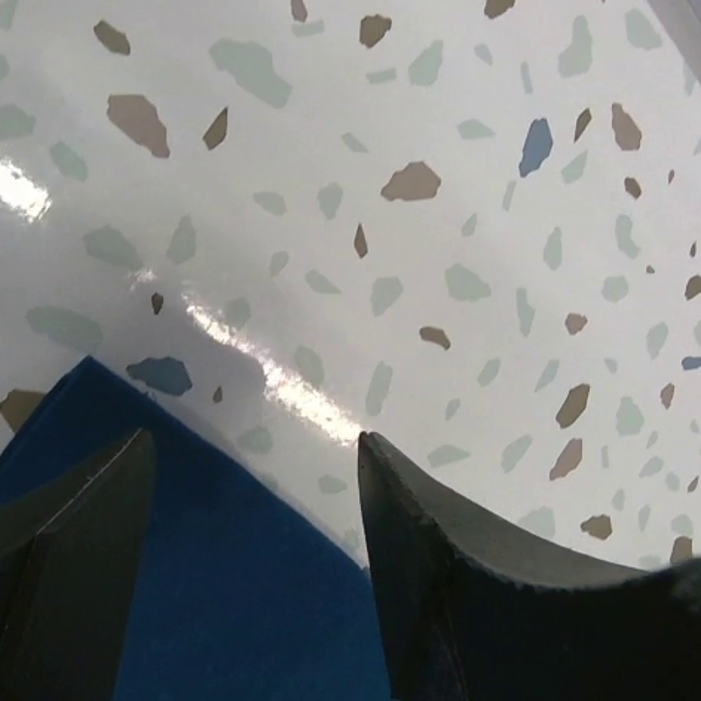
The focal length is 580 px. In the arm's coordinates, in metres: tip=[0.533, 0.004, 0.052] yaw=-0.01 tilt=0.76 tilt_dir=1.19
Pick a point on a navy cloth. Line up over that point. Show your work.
Navy cloth: at (251, 611)
Spot straight below the gripper: (219, 410)
Offset right in the image ≈ 0.011 m
Offset up in the image ≈ -0.071 m
Image right, in the arm's axes = (cos(yaw), sin(yaw)) = (cos(-0.01), sin(-0.01)) = (1.000, -0.010)
Image up, in the arm's axes = (-sin(yaw), cos(yaw)) = (0.010, 1.000)
Move = offset right × image right + offset up × image up = 0.011 × (1.000, -0.010) + (-0.071) × (0.010, 1.000) = (0.010, -0.071) m
Target = tip + move = (0.533, 0.004) + (0.010, -0.071) = (0.543, -0.067) m
Length of the move = √(0.010² + (-0.071)²) = 0.072 m
Lined up before the move (within 0.02 m)? 0.072 ≥ 0.02, so no
